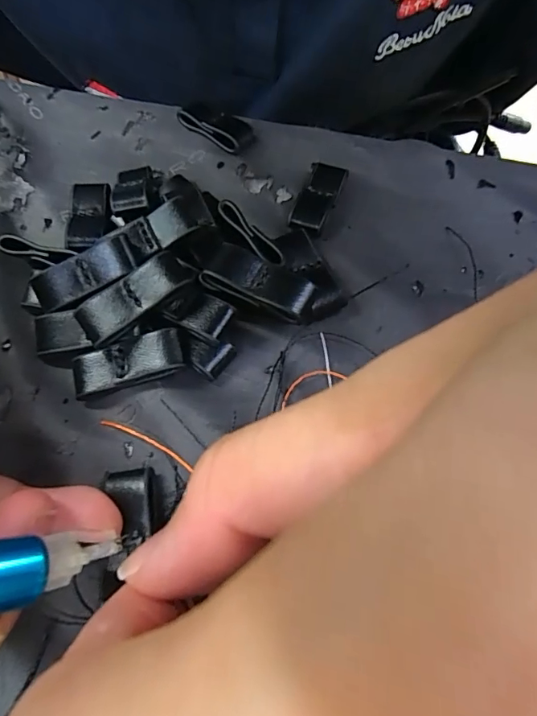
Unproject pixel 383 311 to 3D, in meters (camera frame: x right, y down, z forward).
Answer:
(0.031, -0.013, 0.122)

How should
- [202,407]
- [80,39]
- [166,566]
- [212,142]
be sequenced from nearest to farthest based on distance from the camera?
1. [166,566]
2. [202,407]
3. [212,142]
4. [80,39]

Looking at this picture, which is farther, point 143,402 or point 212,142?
point 212,142

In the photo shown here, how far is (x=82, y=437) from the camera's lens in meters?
0.11

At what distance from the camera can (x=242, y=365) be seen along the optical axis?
11.8cm

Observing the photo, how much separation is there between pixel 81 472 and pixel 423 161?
0.454ft

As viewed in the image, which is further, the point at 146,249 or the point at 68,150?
the point at 68,150

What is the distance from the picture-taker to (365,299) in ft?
0.41

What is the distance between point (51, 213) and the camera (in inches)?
5.35

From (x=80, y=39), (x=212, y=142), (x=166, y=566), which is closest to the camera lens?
(x=166, y=566)

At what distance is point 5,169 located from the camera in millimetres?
135

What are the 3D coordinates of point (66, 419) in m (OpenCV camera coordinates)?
(-0.049, 0.015, 0.109)

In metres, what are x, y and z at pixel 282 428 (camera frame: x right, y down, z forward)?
(0.002, 0.010, 0.063)

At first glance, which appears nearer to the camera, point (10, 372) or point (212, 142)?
point (10, 372)

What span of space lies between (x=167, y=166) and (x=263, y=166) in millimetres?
33

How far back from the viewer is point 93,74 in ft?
0.70

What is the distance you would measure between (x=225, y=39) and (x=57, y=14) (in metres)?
0.07

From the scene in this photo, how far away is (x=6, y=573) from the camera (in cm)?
7.1

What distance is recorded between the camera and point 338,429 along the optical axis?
57mm

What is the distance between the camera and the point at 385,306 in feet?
0.40

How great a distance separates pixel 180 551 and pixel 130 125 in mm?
147

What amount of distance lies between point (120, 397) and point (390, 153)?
11.7 centimetres
